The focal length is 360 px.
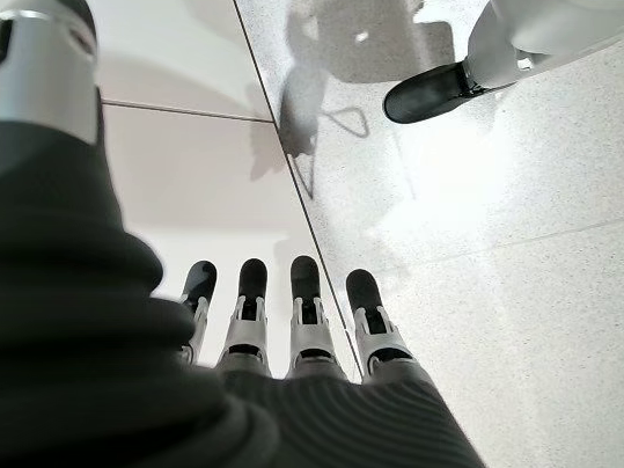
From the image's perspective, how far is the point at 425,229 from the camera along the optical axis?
0.64m

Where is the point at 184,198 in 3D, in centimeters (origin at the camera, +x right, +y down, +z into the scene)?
(-9.9, -2.7, 27.1)

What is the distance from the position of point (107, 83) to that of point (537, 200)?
0.61 metres

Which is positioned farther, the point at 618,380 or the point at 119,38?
the point at 618,380

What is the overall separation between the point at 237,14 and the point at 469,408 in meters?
0.74

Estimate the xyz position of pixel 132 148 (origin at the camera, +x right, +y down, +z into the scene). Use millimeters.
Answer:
(-120, -57, 227)

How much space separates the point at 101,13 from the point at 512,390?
75.9 centimetres

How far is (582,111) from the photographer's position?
56.9cm

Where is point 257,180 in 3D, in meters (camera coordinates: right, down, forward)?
(-0.065, -0.065, 0.427)

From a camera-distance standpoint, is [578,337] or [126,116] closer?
[126,116]

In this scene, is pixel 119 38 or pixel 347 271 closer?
pixel 119 38

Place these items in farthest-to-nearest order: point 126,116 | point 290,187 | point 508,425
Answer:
point 508,425, point 290,187, point 126,116

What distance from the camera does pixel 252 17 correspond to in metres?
0.59

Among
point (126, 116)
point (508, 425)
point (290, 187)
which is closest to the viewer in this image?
point (126, 116)

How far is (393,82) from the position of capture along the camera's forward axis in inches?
23.21

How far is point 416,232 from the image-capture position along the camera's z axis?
638 mm

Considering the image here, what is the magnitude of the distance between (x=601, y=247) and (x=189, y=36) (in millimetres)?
637

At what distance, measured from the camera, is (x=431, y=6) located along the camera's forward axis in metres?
0.55

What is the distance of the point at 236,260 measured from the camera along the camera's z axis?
1.084 feet

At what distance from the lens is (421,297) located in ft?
2.17

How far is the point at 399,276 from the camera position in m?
0.66

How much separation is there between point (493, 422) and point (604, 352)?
0.20 m

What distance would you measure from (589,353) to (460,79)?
1.513 feet
